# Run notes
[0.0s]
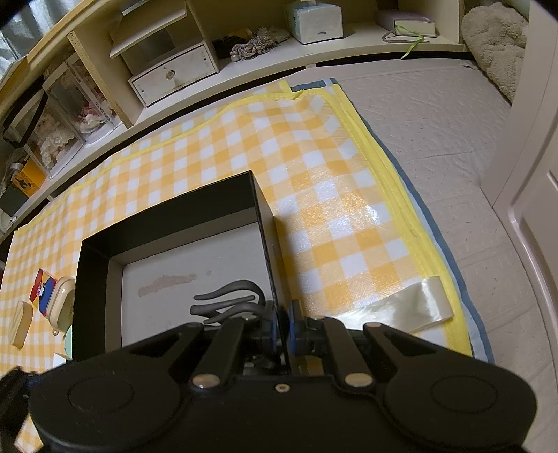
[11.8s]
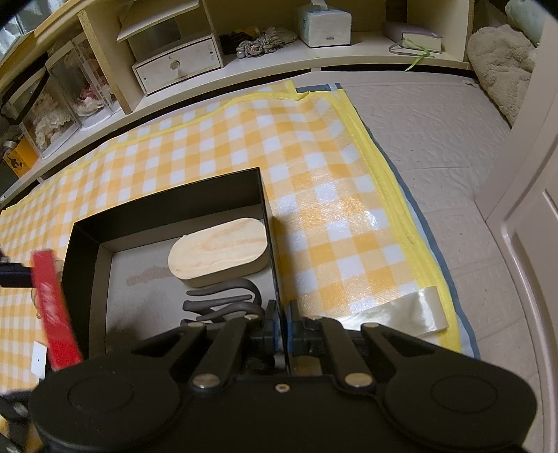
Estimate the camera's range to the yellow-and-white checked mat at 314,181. Approximately 0.249 m
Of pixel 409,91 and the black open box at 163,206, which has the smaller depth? The black open box at 163,206
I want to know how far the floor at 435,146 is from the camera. Approximately 0.288 m
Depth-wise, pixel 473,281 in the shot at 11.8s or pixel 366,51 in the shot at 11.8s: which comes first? Pixel 473,281 in the shot at 11.8s
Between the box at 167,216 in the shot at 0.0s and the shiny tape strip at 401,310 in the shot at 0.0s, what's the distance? Approximately 0.199 m
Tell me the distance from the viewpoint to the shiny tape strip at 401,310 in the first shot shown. Approximately 0.161 m
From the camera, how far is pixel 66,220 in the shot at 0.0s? Approximately 0.327 m
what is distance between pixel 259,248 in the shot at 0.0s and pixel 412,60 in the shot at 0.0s Approximately 0.457 m
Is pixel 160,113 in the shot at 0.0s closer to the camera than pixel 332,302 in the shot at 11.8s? No
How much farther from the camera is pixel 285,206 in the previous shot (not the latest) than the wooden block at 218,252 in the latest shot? 0.035 m
